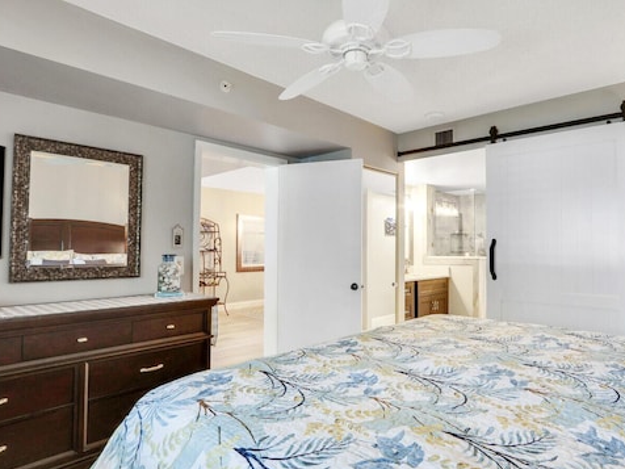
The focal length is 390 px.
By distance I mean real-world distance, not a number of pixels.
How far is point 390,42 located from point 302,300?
2580 millimetres

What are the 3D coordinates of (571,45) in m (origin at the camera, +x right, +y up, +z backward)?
(1.53, 1.12, -2.19)

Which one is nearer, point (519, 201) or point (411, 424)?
point (411, 424)

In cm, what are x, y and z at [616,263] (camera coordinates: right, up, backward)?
(220, -21, -266)

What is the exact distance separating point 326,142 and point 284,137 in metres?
0.39

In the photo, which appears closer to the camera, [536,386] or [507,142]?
[536,386]

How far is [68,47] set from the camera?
2094 millimetres

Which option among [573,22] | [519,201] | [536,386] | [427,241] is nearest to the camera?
[536,386]

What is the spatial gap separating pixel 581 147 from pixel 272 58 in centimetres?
237

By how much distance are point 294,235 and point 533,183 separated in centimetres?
216

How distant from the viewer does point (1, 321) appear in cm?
201

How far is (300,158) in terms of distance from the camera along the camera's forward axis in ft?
13.5

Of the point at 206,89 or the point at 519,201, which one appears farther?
the point at 519,201

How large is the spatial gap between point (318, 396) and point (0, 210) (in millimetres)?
2160

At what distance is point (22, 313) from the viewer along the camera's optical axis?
2166 mm

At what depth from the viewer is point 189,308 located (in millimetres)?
2700

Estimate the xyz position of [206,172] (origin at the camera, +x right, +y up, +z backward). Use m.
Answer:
(-1.44, 0.85, -5.65)

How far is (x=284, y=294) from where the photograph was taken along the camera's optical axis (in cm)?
387

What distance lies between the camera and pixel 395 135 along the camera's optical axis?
13.6 ft

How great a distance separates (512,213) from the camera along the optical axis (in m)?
3.22

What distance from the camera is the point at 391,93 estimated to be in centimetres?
214

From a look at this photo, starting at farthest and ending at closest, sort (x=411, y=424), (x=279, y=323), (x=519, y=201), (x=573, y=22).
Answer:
(x=279, y=323)
(x=519, y=201)
(x=573, y=22)
(x=411, y=424)

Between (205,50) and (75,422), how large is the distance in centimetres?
223
